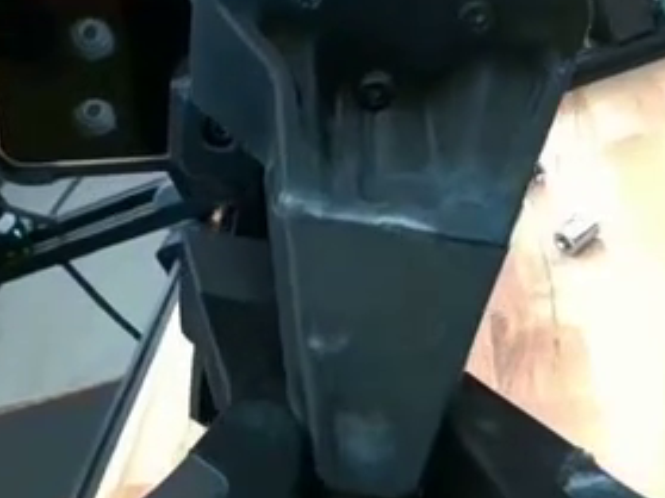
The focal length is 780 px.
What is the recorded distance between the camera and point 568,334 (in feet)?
1.25

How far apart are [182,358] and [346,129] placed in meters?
0.42

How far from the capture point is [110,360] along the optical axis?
2.12 m

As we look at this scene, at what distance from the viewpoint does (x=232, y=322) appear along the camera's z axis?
13.0 cm

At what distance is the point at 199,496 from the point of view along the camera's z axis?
0.07 metres

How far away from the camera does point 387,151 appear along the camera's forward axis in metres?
0.10

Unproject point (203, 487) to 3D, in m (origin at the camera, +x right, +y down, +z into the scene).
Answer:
(-0.011, 0.021, 0.067)

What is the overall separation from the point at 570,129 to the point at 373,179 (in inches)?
18.85

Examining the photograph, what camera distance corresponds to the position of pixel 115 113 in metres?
0.16

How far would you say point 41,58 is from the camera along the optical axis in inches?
5.80

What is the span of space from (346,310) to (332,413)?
1.2 centimetres

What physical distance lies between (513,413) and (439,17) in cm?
5.0

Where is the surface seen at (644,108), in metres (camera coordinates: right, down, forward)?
(0.206, -0.093, 0.521)

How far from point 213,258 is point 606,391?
0.25 m

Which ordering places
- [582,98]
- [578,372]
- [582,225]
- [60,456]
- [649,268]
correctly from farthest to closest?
1. [60,456]
2. [582,98]
3. [582,225]
4. [649,268]
5. [578,372]

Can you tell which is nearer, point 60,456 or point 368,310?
point 368,310

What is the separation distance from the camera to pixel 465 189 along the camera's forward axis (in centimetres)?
9.7

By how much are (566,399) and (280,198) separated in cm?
28.6

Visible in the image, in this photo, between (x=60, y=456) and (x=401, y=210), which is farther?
(x=60, y=456)

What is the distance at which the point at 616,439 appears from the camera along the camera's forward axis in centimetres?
31.9

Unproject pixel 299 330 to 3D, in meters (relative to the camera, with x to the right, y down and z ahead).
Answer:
(-0.004, 0.009, 0.088)

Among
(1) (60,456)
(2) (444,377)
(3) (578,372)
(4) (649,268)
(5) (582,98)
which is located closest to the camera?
(2) (444,377)

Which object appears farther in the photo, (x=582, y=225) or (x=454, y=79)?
(x=582, y=225)
